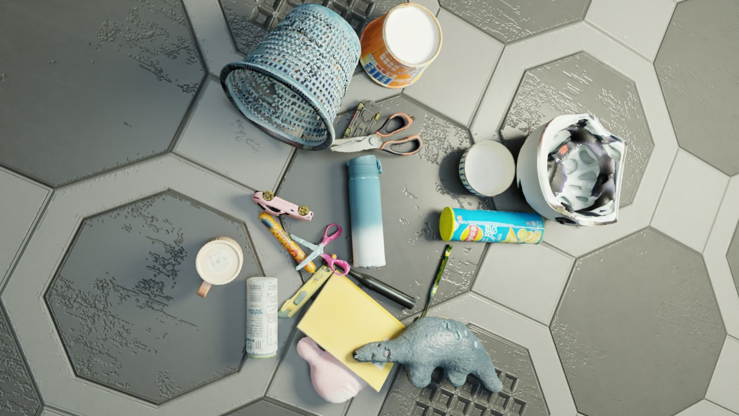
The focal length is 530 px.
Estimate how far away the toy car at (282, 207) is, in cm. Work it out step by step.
Edges: (252, 194), (311, 220)
Real span ≈ 12.3 cm
Span in pixels = √((311 − 252)² + (220 − 194)²) = 64 px
Depth = focal length × real span ÷ span in pixels = 530 × 12.3 ÷ 64 = 101.9 cm
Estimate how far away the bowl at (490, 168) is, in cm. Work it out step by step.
Edges: (458, 168), (515, 168)
Real span ≈ 11.8 cm
Span in pixels = 515 − 458 = 57 px
Depth = focal length × real span ÷ span in pixels = 530 × 11.8 ÷ 57 = 109.7 cm
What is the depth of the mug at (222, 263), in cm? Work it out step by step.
Edges: (206, 242), (206, 295)
Real span ≈ 9.6 cm
Span in pixels = 295 − 242 = 53 px
Depth = focal length × real span ÷ span in pixels = 530 × 9.6 ÷ 53 = 96.0 cm
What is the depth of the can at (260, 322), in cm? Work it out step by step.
Edges: (262, 276), (261, 358)
Real span ≈ 15.5 cm
Span in pixels = √((262 − 261)² + (358 − 276)²) = 82 px
Depth = focal length × real span ÷ span in pixels = 530 × 15.5 ÷ 82 = 100.2 cm
